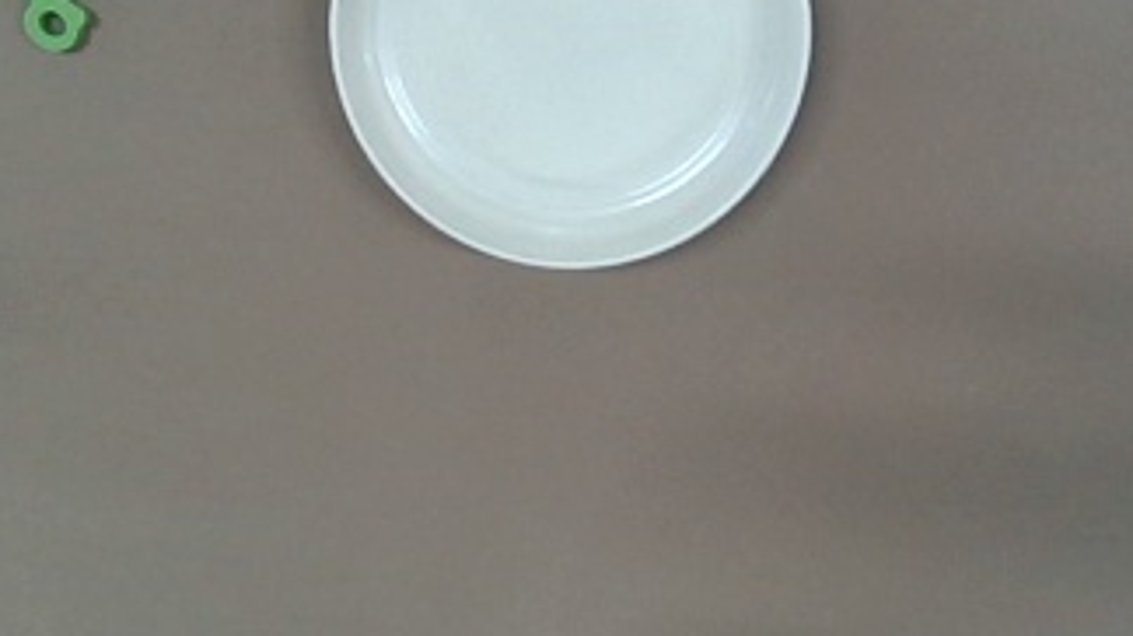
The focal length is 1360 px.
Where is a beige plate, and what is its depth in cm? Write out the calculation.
Location: (571, 29)
Edges: (330, 31), (813, 31)
Apparent size = 813 − 330 = 483 px
Actual size ≈ 20.0 cm
Depth = focal length × actual size / apparent size = 1360 × 20.0 / 483 = 56.3 cm
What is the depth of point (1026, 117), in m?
0.590
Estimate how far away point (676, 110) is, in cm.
58.6
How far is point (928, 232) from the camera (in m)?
0.603
